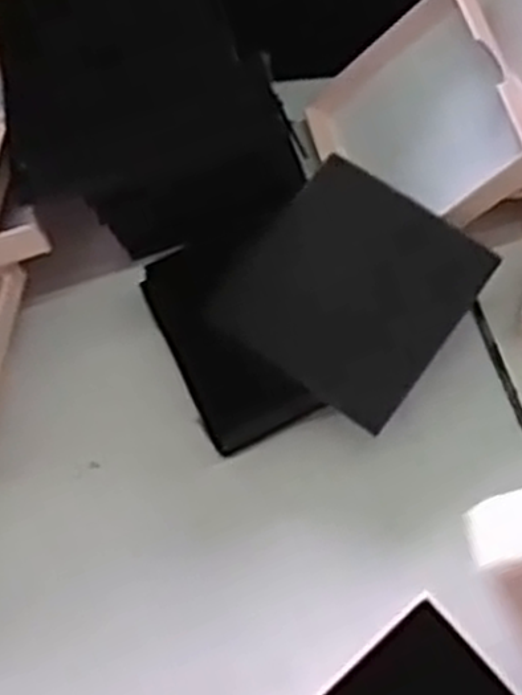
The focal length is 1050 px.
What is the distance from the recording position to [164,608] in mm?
346

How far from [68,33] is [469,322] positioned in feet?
0.548

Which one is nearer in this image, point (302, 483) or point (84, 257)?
point (302, 483)

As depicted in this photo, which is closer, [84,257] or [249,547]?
[249,547]

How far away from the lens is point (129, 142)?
350 mm

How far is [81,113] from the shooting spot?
0.341 m

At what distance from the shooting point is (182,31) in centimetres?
35.2

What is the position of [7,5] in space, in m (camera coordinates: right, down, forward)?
(-0.081, -0.110, 0.340)

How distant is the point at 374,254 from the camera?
33.6 centimetres

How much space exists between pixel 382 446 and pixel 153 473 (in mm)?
78

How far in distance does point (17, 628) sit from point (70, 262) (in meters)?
0.127

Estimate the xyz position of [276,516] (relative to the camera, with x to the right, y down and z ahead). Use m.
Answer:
(0.006, 0.055, 0.353)

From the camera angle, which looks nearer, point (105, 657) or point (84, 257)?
point (105, 657)

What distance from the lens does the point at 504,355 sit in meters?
0.361

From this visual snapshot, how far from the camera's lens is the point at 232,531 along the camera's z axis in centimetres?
35.2

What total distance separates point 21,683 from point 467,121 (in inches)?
9.21

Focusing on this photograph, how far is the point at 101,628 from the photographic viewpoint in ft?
1.133

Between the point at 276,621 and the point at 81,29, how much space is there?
0.200 meters

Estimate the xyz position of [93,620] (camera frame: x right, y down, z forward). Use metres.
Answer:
(-0.052, 0.085, 0.346)

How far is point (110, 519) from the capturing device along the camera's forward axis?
35.9cm

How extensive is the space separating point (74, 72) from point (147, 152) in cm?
3.5
